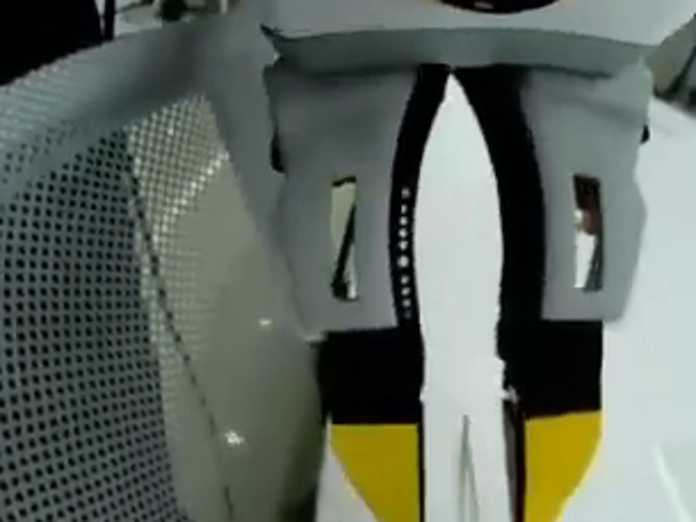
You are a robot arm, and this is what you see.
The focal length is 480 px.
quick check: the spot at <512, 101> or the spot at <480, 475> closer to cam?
spot at <512, 101>
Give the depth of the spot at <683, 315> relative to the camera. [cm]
33.3
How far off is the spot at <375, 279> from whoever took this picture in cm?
10.7
